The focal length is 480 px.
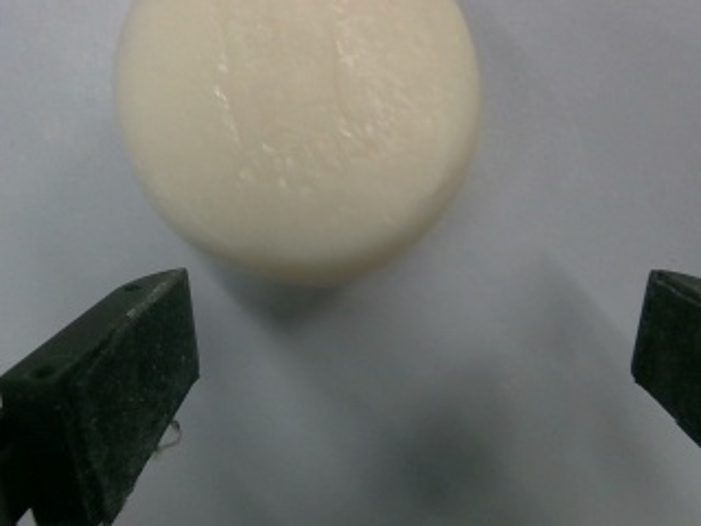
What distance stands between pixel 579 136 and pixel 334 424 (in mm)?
90

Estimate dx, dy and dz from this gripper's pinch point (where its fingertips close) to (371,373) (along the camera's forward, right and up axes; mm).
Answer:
(1, -10, -18)

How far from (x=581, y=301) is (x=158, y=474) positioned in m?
0.109

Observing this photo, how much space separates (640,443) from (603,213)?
0.184 ft

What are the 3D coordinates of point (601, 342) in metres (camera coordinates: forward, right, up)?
(0.110, 0.060, -0.019)

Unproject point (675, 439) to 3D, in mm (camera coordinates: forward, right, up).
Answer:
(109, 78, -42)

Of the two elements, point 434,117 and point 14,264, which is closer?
point 434,117

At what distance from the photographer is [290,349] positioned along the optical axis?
11.4cm

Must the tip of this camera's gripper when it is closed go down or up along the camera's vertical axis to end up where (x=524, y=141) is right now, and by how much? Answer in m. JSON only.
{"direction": "up", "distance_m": 0.037}

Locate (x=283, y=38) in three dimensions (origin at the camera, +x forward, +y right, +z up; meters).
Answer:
(0.077, -0.011, 0.036)

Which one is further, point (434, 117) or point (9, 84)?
point (9, 84)

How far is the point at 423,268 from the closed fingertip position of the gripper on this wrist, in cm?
0.8

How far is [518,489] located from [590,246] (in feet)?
0.199

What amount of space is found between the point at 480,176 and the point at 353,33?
0.158 feet

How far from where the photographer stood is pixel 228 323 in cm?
11.4

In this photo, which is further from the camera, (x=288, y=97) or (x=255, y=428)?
(x=255, y=428)

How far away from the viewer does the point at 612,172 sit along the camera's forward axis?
0.109m

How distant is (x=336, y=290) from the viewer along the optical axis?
0.370ft

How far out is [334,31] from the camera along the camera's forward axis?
3.04 inches

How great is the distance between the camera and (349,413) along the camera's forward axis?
4.46 inches

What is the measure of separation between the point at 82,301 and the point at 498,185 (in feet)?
0.335

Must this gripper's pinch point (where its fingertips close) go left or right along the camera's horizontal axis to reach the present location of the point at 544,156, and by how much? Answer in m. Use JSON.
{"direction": "right", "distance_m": 0.031}

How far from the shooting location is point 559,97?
10.9cm

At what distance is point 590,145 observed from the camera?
0.358 ft

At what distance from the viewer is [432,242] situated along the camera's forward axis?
0.111 meters
